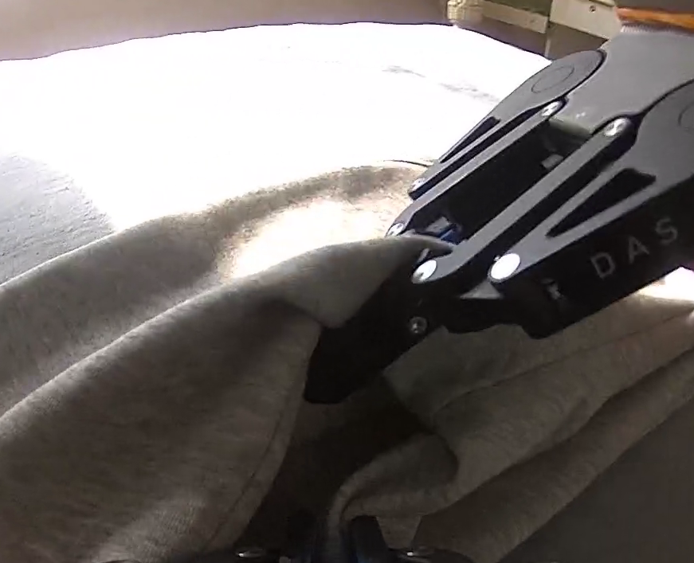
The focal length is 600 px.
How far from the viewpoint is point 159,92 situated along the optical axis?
0.619 meters

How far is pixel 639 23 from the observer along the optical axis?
17.1 centimetres

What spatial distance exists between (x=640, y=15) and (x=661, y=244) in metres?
0.109

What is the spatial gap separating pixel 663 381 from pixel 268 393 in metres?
0.167

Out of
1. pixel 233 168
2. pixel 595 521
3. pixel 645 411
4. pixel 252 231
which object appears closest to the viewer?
pixel 595 521

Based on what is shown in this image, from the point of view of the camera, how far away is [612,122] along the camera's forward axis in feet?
0.439

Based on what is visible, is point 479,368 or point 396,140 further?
point 396,140

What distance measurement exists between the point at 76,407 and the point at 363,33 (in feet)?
3.069

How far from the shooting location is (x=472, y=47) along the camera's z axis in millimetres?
892

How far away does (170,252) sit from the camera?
27.0cm

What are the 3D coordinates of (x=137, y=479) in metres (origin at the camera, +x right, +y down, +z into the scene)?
(-0.054, 0.049, 0.139)

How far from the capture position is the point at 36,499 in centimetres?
13.3

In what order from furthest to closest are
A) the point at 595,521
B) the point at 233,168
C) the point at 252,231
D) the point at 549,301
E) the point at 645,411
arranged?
the point at 233,168
the point at 252,231
the point at 645,411
the point at 595,521
the point at 549,301

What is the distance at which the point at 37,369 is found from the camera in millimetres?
209

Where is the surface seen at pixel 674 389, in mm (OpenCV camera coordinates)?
(138, 40, 221)

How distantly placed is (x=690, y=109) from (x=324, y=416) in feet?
0.464

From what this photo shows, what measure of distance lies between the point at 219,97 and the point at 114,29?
3.966 feet

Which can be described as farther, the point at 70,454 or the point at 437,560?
the point at 70,454

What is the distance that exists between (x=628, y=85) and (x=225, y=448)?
14.4cm

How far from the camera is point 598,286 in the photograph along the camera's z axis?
0.116 m

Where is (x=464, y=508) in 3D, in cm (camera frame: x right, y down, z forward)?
(3.6, 6.7, 16.8)

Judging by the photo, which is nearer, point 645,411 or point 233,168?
point 645,411

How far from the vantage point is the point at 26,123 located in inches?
22.18
